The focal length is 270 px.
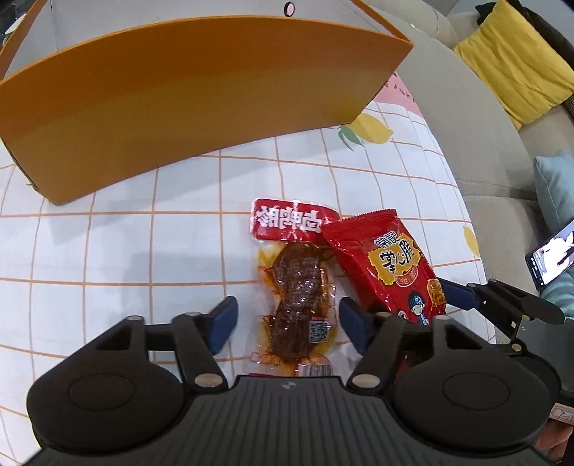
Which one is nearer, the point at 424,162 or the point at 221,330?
the point at 221,330

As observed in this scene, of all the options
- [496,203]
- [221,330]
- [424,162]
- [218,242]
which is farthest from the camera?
[496,203]

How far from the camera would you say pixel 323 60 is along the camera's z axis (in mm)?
149

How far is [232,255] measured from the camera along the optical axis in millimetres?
175

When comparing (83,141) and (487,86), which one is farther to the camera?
(487,86)

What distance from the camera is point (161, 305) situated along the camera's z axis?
0.487 feet

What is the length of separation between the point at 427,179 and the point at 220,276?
248 millimetres

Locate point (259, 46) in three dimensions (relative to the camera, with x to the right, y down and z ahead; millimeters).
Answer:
(-16, -104, 116)

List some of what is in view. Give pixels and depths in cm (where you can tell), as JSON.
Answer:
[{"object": "clear meat snack pack", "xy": [295, 297]}, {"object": "tablecloth", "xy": [143, 251], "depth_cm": 15.5}]

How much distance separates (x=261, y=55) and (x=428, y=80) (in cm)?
47.4

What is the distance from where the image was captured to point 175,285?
156 millimetres

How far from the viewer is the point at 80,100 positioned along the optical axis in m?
0.085

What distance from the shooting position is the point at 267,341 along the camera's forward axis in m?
0.162

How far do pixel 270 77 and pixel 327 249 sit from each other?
0.119 metres

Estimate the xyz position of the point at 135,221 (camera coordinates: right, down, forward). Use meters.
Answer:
(-0.102, -0.013, 0.159)

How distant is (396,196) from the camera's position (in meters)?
0.246

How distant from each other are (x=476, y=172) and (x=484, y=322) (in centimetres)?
25.5

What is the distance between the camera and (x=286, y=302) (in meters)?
0.153
